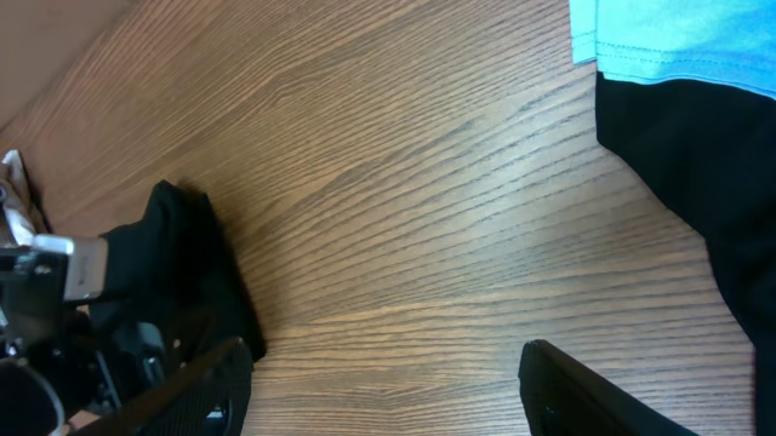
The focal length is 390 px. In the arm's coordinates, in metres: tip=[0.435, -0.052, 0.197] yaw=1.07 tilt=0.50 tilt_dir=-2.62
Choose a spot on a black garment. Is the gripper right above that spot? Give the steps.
Black garment: at (688, 128)
Going straight down, the gripper lands at: (508, 221)
Error right in the picture ~ 0.092 m
Error up in the picture ~ 0.062 m
Picture right, in the arm's axes = (cos(yaw), sin(yaw)) = (cos(1.07), sin(1.07)) = (0.480, 0.877)
Picture up, in the arm's axes = (-sin(yaw), cos(yaw)) = (-0.877, 0.480)
Move = error right * picture right + error up * picture up = 0.092 * (0.480, 0.877) + 0.062 * (-0.877, 0.480) = (-0.010, 0.110) m
Target = tip + move = (0.435, -0.052) + (-0.010, 0.110) = (0.425, 0.058) m
Length of the move = sqrt((-0.010)**2 + 0.110**2) = 0.110 m
Lined up (within 0.02 m)? 0.110 >= 0.02, so no
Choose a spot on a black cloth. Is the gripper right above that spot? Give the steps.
Black cloth: at (173, 270)
Going straight down, the gripper lands at: (508, 221)
Error right in the picture ~ -0.309 m
Error up in the picture ~ -0.070 m
Picture right, in the arm's axes = (cos(yaw), sin(yaw)) = (cos(1.07), sin(1.07)) = (0.480, 0.877)
Picture up, in the arm's axes = (-sin(yaw), cos(yaw)) = (-0.877, 0.480)
Move = error right * picture right + error up * picture up = -0.309 * (0.480, 0.877) + (-0.070) * (-0.877, 0.480) = (-0.087, -0.305) m
Target = tip + move = (0.435, -0.052) + (-0.087, -0.305) = (0.348, -0.357) m
Length of the move = sqrt((-0.087)**2 + (-0.305)**2) = 0.317 m
Lined up (within 0.02 m)? 0.317 >= 0.02, so no
